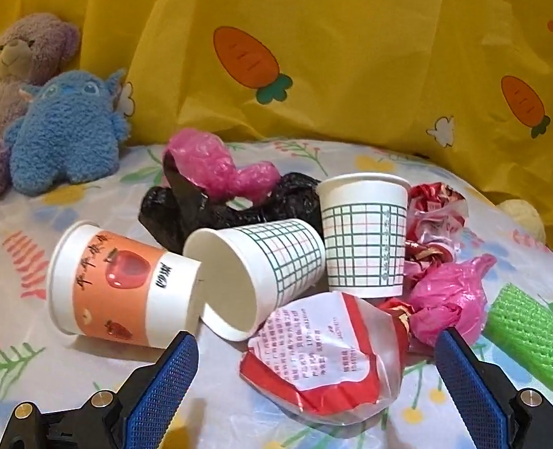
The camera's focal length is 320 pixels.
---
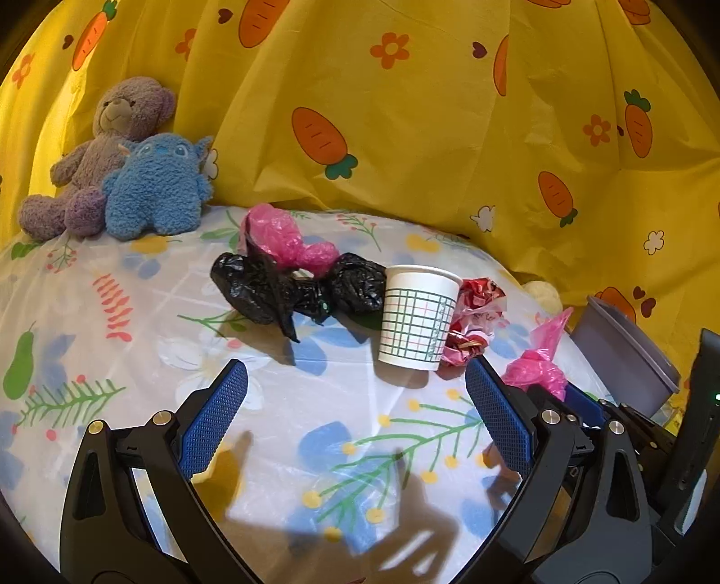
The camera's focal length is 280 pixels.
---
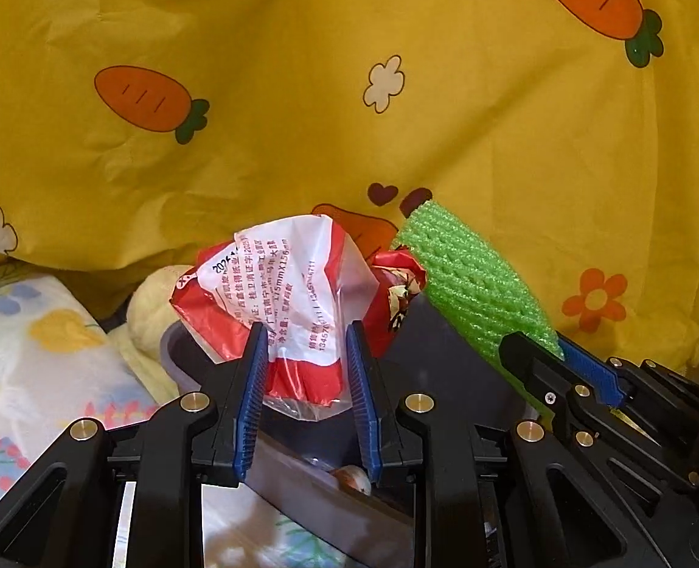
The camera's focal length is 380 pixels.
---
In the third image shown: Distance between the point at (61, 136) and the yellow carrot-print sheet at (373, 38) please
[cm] 38.8 centimetres
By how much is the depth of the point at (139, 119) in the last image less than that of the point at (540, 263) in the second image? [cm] 21.8 centimetres
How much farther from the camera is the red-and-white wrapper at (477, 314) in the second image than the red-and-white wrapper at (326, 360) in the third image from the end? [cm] 10.8 centimetres
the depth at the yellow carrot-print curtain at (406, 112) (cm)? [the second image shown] 39.9 centimetres
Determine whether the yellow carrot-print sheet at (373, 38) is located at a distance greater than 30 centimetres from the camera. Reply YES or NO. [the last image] YES
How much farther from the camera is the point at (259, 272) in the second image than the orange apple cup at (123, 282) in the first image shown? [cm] 5.3 centimetres
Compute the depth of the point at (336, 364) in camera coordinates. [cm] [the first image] 13.3 centimetres
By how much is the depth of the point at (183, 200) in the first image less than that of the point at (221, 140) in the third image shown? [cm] 28.1 centimetres
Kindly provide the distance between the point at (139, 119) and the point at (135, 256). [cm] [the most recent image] 18.3 centimetres
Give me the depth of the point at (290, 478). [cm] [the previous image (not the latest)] 13.0 centimetres
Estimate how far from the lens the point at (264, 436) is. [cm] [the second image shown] 15.2 centimetres
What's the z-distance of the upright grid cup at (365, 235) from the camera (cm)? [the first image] 18.9 centimetres
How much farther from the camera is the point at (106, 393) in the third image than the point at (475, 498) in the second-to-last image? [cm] 9.9 centimetres
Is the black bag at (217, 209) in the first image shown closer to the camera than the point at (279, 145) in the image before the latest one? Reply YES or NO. YES
